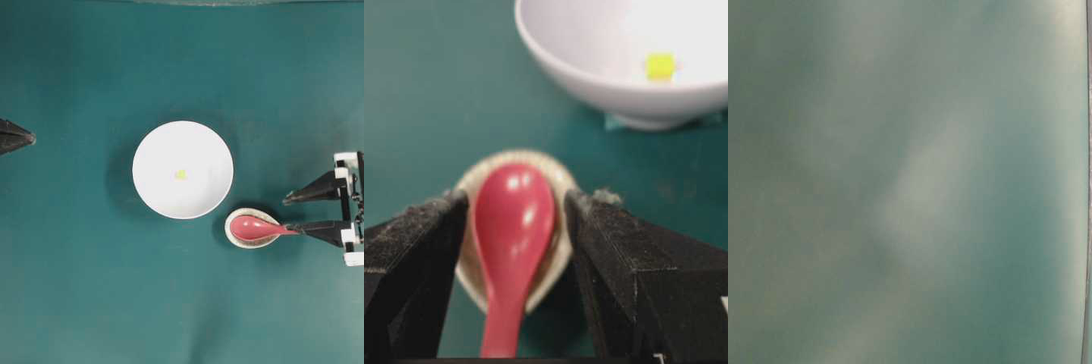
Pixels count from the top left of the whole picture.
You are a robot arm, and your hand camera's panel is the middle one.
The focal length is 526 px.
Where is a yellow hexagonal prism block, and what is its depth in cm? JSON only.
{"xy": [659, 64], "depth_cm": 31.0}
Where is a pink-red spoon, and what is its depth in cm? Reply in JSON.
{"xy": [513, 219], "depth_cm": 25.2}
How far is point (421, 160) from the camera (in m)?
0.32
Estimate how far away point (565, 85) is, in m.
0.26
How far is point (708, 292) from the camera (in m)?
0.09
